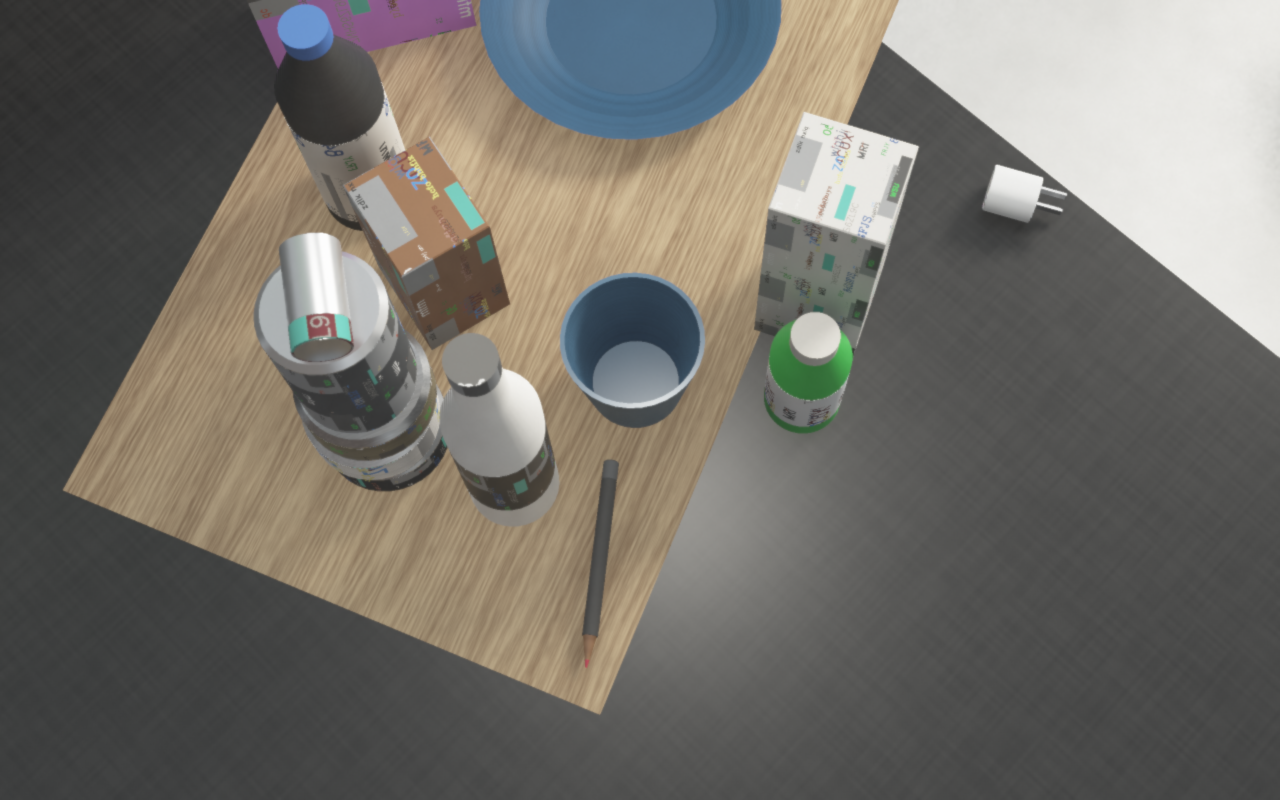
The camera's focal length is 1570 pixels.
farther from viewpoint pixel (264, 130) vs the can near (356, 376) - pixel (264, 130)
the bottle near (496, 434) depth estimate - 88.1cm
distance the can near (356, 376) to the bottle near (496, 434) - 8.4cm
